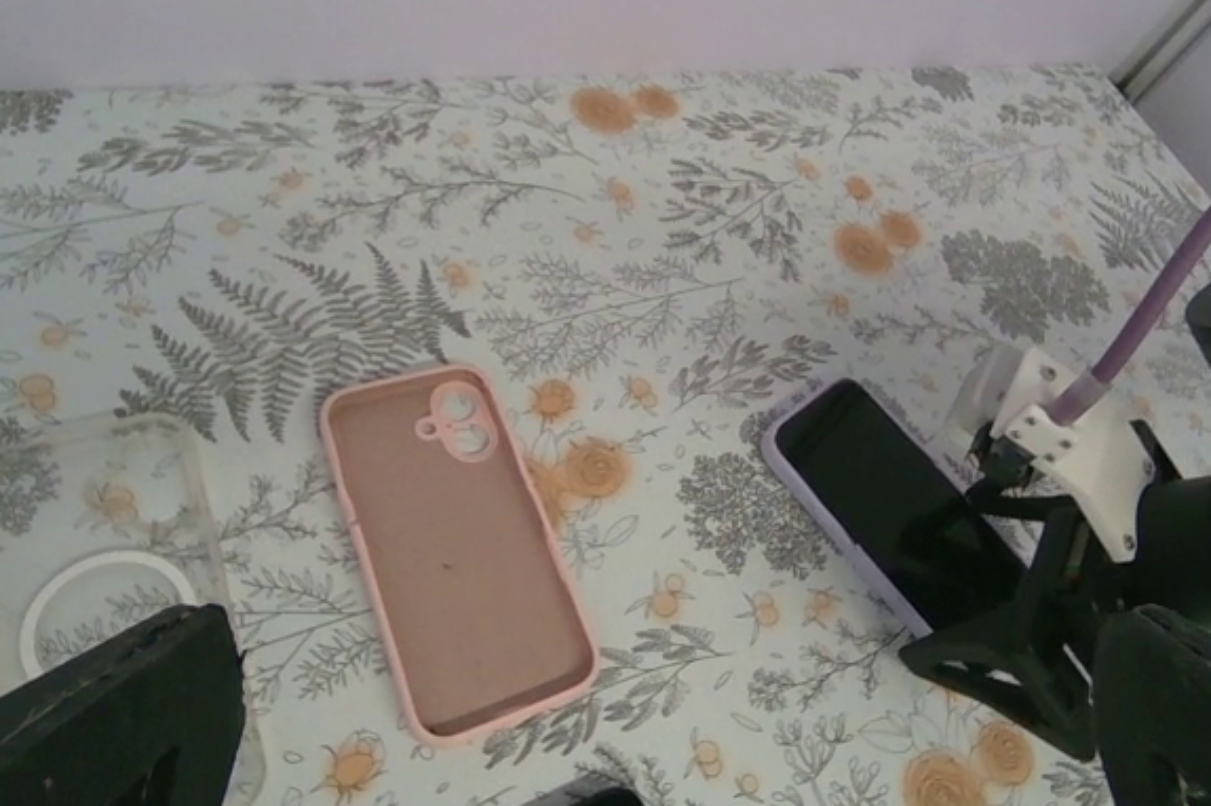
the empty pink case at pixel (456, 549) measured width: 3.0 inches.
the empty pink case at pixel (456, 549) len: 6.0 inches.
depth of the empty pink case at pixel (456, 549): 14.6 inches.
